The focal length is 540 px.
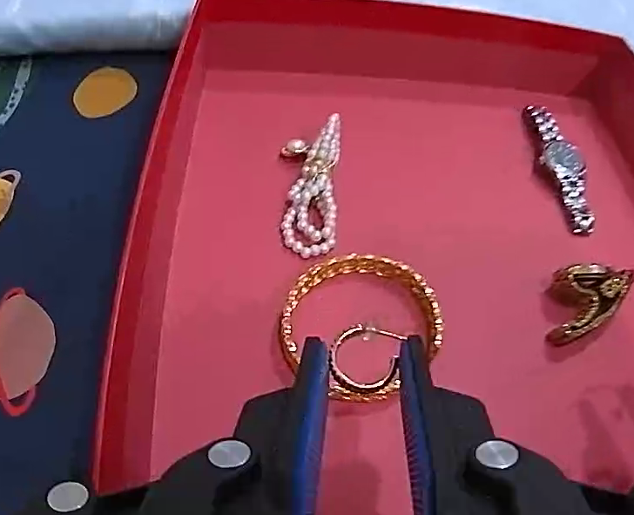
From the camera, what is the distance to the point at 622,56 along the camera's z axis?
0.255 m

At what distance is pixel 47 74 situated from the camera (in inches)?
10.29

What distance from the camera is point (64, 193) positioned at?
0.218m

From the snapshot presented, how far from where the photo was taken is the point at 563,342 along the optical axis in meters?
0.191

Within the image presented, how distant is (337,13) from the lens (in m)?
0.247

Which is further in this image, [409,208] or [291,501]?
[409,208]

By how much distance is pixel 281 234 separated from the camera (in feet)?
0.701

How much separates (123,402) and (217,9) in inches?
7.57

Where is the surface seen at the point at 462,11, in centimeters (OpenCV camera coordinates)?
(7.3, -12.5, 24.6)

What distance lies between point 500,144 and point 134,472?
22.2 centimetres

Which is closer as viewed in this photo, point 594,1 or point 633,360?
point 633,360

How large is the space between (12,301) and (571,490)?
0.196 m

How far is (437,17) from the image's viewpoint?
250mm

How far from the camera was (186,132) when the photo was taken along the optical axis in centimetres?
22.5

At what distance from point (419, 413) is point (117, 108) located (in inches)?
8.79

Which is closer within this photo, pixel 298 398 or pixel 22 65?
pixel 298 398

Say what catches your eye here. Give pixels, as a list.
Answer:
- gold hoop earring (364, 366)

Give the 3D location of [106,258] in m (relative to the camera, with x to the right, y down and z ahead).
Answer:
(-0.084, 0.001, 0.202)
